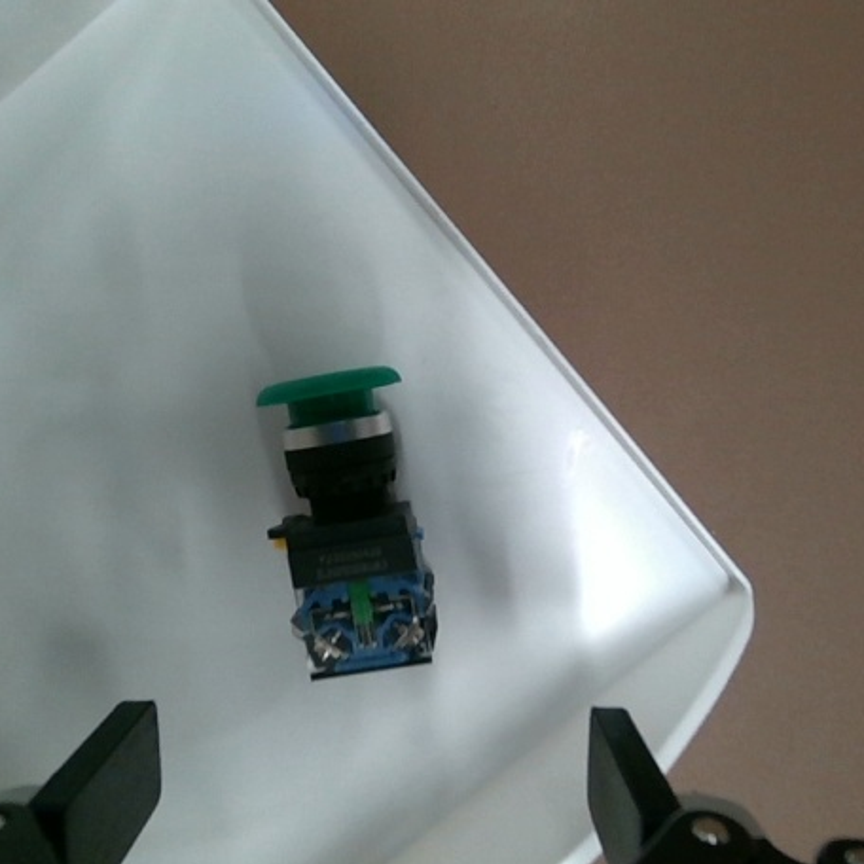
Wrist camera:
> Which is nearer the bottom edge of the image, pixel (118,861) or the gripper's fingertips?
Pixel (118,861) is nearer the bottom of the image than the gripper's fingertips.
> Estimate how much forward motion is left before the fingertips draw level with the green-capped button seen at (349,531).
Approx. 31 millimeters.
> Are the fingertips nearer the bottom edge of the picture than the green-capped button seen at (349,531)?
Yes.
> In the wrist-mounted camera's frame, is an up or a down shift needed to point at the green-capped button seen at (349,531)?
Nudge it up.
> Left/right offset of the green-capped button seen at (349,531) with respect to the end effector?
It's 10 millimeters left.
